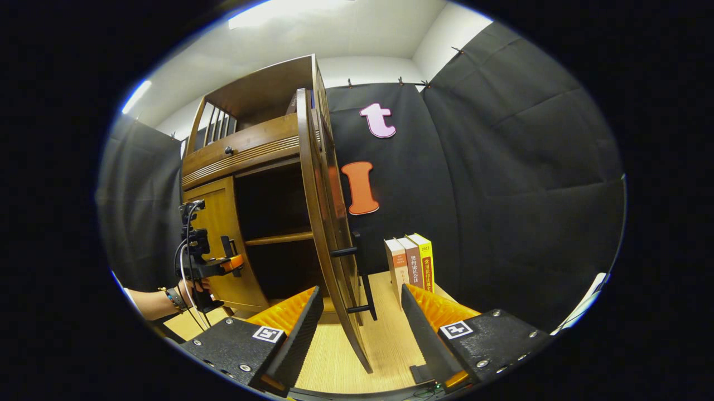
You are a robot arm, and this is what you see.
The depth offset of the point at (469,279) relative to the point at (492,148) is 8.4 inches.
The segment joining the point at (500,126) and the point at (321,331) has a length of 48.6 inches.
From the look of it, the point at (347,104) is 39.6 inches from the camera.
